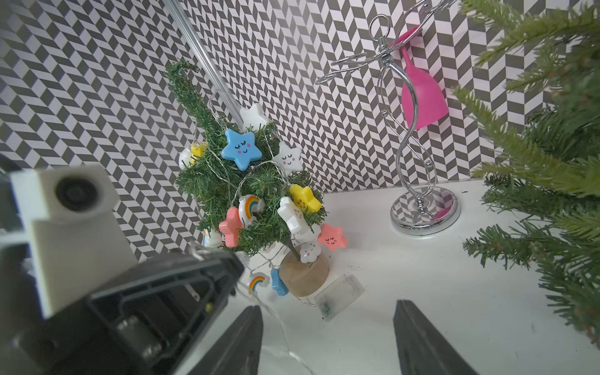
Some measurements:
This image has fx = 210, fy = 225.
Prompt: does the gripper need to shift left to line up with the blue star bulb seen at (240, 150)
Reply YES or NO.
Response: YES

Prompt: distance camera the blue star bulb seen at (240, 150)
Answer in meters.
Response: Approximately 0.32m

